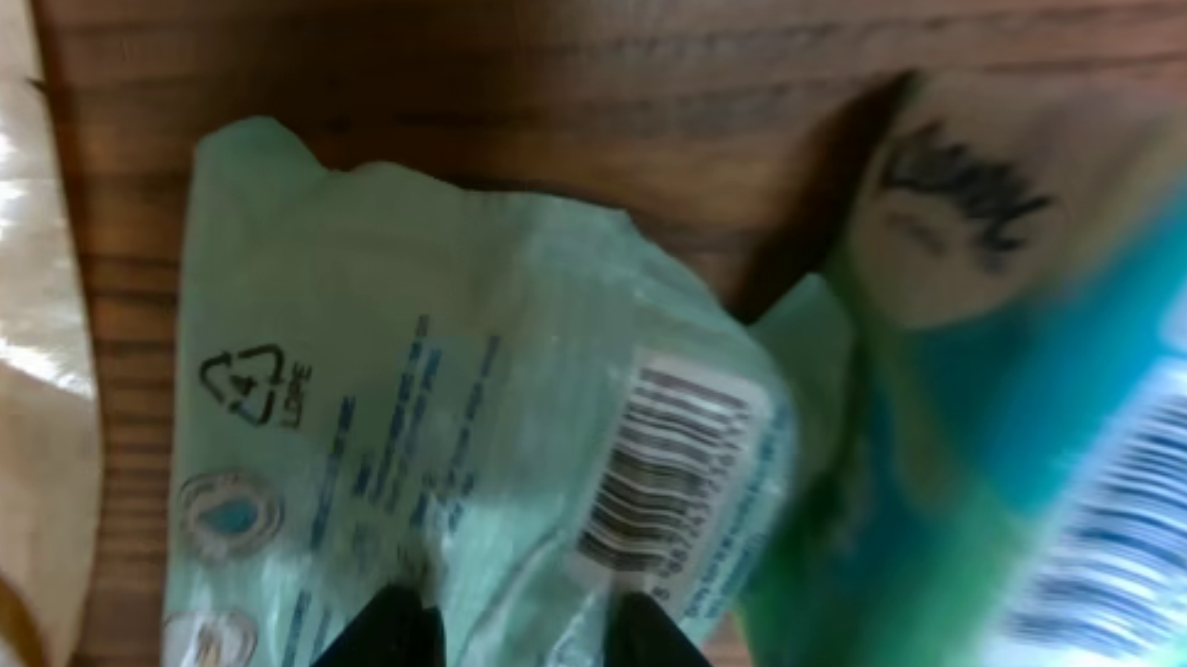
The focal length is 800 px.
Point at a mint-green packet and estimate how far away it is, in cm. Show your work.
Position in the image: (481, 405)
Edge pixels: (175, 451), (782, 490)
Apparent size = √((782 − 175)² + (490 − 451)²) = 608 px
Actual size ≈ 7.1 cm
Depth = focal length × actual size / apparent size = 800 × 7.1 / 608 = 9.3 cm
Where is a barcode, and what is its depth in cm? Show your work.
Position in the image: (695, 410)
Edge pixels: (609, 459), (723, 497)
Apparent size = √((723 − 609)² + (497 − 459)²) = 120 px
Actual size ≈ 1.4 cm
Depth = focal length × actual size / apparent size = 800 × 1.4 / 120 = 9.3 cm
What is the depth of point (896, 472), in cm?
7.5
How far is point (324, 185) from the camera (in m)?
0.097
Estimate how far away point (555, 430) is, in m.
0.090
